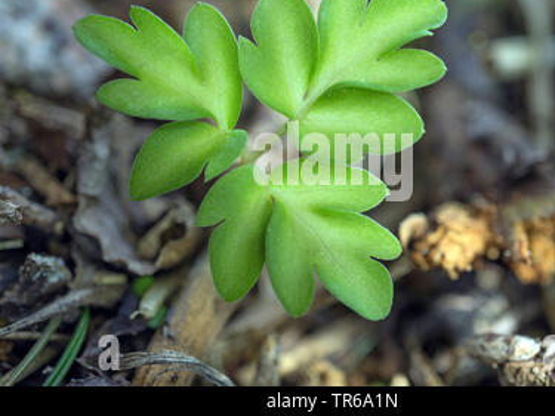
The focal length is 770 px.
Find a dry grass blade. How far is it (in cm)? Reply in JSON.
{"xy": [175, 361], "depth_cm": 9.9}
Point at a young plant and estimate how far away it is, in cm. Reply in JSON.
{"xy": [296, 88], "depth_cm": 9.8}
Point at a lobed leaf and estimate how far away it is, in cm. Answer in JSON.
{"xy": [301, 237], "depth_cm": 9.6}
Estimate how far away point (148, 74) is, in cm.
9.7
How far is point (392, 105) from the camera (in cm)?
9.6
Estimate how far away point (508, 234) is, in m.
0.12
